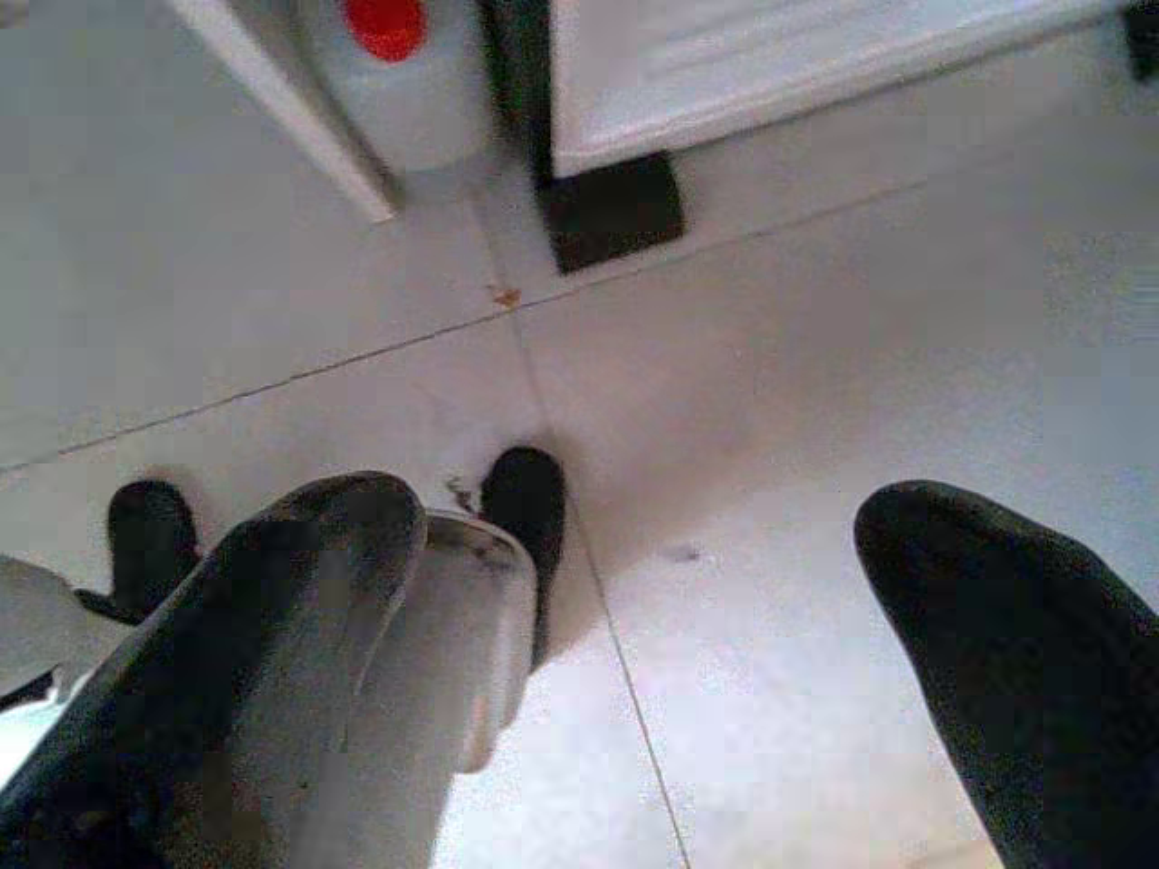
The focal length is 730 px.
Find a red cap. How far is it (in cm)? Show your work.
Position in the image: (388, 28)
Endpoints: (352, 30), (424, 30)
Size in pixels = 424 - 352 = 72 px
Actual size: about 3.8 cm
Depth = focal length * actual size / size in pixels = 730 * 3.8 / 72 = 38.5 cm
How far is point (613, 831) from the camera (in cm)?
63.5
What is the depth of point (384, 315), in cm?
60.7
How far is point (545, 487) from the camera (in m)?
0.586
